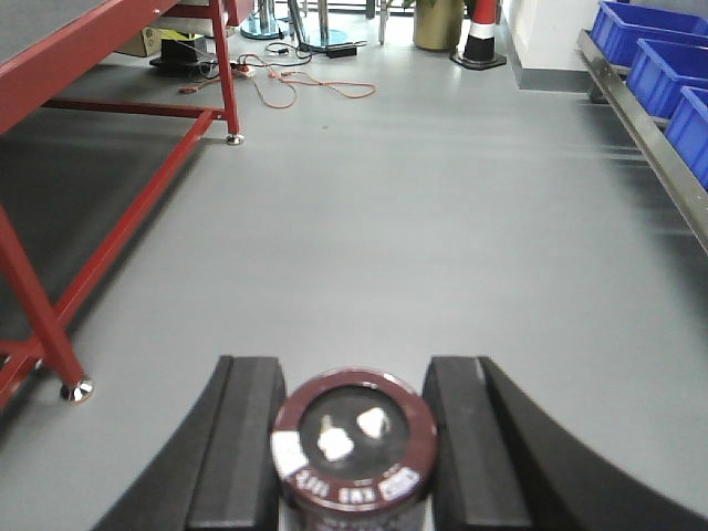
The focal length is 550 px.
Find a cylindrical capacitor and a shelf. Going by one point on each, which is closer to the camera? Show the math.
Cylindrical capacitor: pixel (354, 444), depth ≈ 10.7 cm
Shelf: pixel (653, 145), depth ≈ 174.0 cm
Comparison: 10.7 < 174.0
Closer: cylindrical capacitor
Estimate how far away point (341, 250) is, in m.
1.804
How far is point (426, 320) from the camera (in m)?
1.560
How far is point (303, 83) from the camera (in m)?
2.923
